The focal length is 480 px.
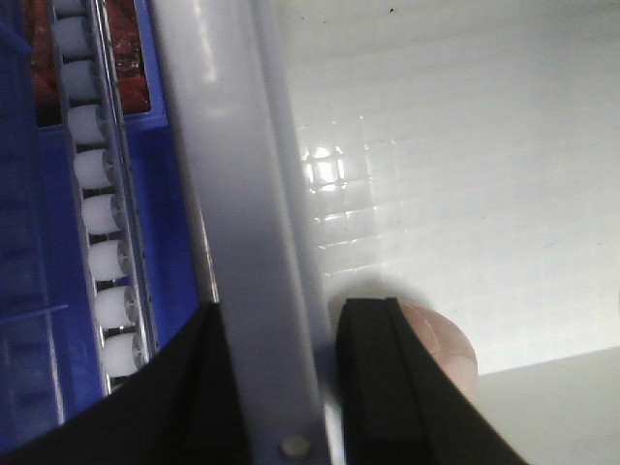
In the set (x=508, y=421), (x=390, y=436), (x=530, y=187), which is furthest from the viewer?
(x=530, y=187)

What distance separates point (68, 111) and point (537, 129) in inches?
13.32

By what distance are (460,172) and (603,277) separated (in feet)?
0.374

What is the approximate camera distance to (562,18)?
0.963 ft

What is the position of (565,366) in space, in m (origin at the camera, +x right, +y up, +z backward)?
(0.172, -0.100, -0.311)

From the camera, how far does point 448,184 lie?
0.314m

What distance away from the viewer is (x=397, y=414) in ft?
0.236

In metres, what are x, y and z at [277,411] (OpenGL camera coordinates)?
(-0.003, -0.032, -0.077)

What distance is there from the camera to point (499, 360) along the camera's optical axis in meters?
0.314

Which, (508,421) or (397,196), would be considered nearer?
(508,421)

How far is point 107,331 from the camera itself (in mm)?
359

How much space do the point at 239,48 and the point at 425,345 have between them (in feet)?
0.622

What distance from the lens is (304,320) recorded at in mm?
77

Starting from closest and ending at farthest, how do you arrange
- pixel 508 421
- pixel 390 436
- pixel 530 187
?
pixel 390 436, pixel 508 421, pixel 530 187

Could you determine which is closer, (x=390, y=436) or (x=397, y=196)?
(x=390, y=436)

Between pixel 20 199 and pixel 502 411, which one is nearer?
pixel 502 411

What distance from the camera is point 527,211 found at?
31.3 centimetres

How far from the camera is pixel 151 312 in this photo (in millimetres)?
373

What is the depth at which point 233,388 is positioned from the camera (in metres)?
0.082

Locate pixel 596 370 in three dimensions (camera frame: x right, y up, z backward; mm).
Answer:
(182, -98, -295)

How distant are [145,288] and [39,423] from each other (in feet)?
0.363

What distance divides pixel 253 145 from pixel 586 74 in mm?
309
